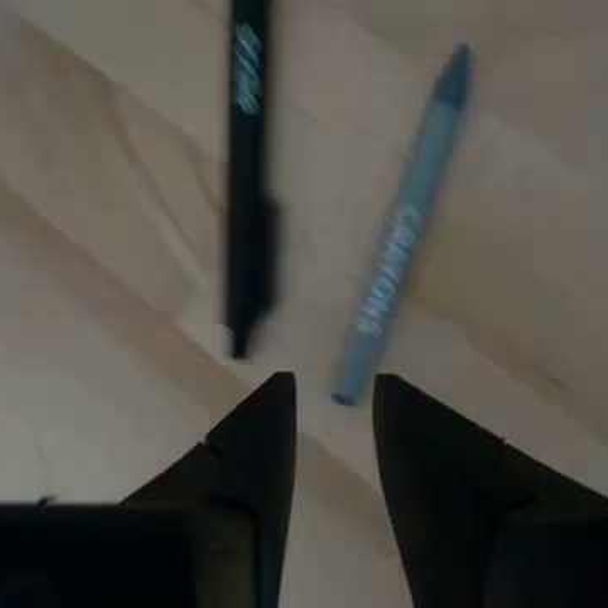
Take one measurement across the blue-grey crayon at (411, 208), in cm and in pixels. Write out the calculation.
True size ≈ 9.4 cm
Edges: (346, 403), (467, 47)
Size in pixels = √((467 − 346)² + (403 − 47)²) = 376 px
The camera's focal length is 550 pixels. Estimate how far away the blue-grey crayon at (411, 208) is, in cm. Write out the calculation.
Distance = focal length × true size ÷ size in pixels = 550 × 9.4 ÷ 376 = 13.8 cm
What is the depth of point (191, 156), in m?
0.15
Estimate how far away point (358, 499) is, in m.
0.15
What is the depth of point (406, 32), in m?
0.13
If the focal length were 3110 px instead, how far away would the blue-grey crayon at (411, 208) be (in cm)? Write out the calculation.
Distance = focal length × true size ÷ size in pixels = 3110 × 9.4 ÷ 376 = 77.8 cm
